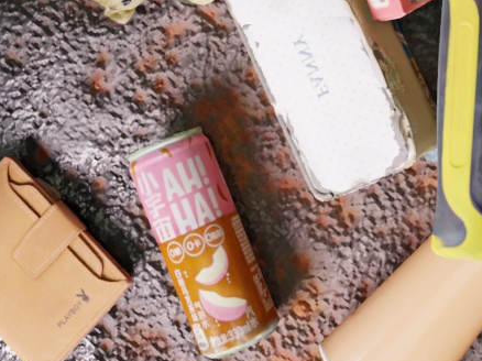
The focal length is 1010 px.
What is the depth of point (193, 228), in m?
0.656
